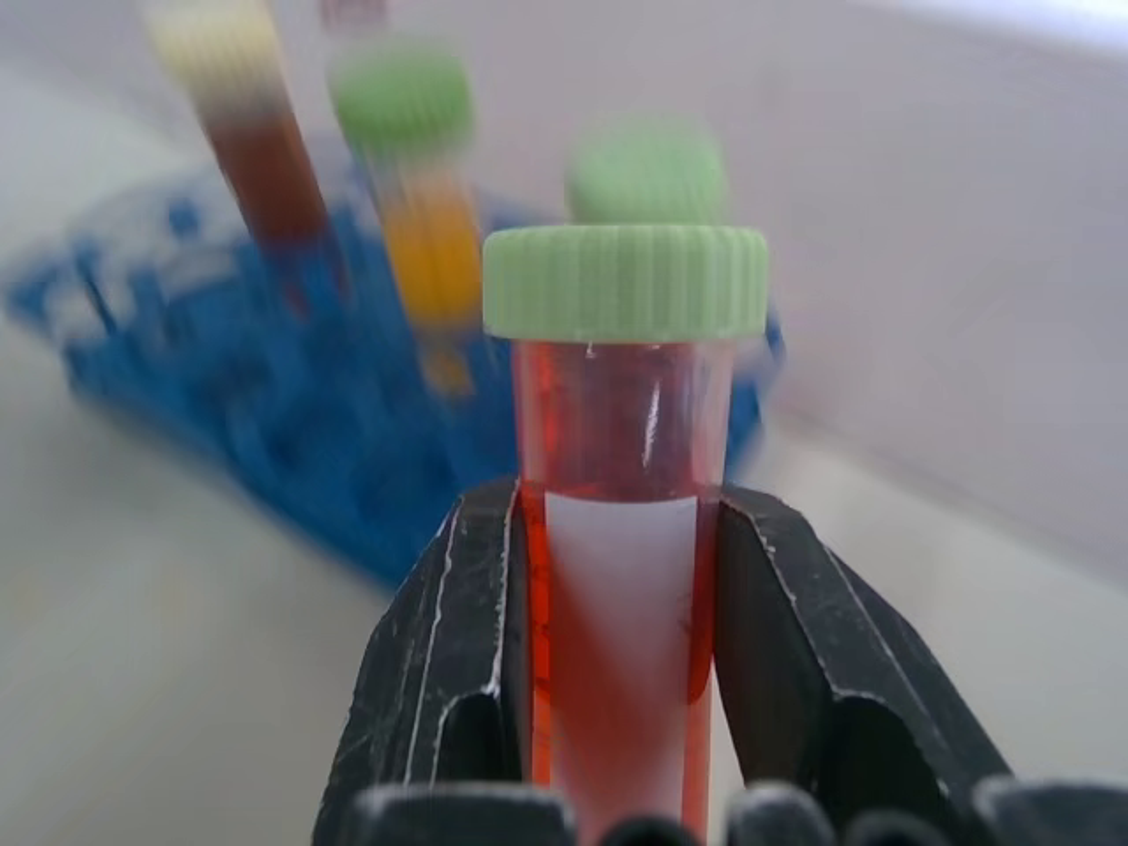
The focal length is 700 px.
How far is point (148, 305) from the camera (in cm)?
24.1
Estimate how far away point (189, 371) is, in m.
0.219
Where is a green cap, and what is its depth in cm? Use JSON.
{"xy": [656, 282], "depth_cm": 7.2}
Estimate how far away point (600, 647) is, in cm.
8.5
